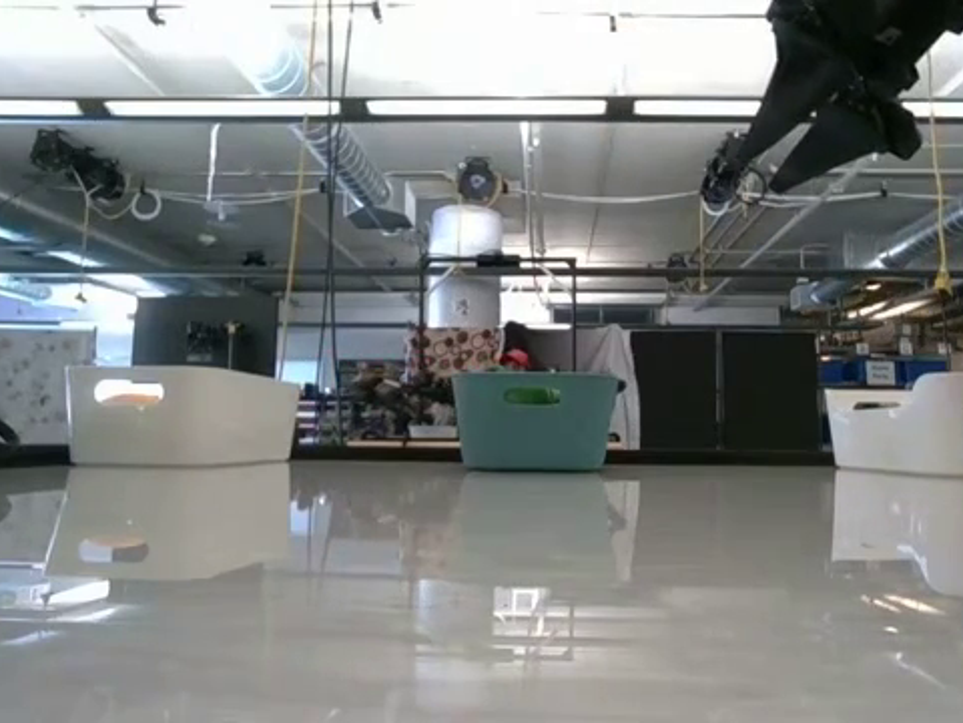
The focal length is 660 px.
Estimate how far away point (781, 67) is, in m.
0.407
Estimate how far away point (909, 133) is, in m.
0.448
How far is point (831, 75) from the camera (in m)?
0.380
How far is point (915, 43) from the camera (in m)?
0.395
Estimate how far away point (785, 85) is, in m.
0.408
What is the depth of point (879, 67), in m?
0.430
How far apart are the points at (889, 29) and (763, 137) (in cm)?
9.0
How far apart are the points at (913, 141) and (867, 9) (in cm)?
13.8
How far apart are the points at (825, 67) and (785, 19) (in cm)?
9.4
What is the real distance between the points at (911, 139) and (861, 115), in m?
0.040
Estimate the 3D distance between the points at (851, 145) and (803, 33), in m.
0.094
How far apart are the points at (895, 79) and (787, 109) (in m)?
0.080
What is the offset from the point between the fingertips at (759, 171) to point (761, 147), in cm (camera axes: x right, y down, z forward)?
-0.8, -0.7, -2.9
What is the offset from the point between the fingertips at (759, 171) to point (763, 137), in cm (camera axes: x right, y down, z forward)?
-0.8, -1.2, -3.2
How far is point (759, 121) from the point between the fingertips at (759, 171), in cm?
3.9
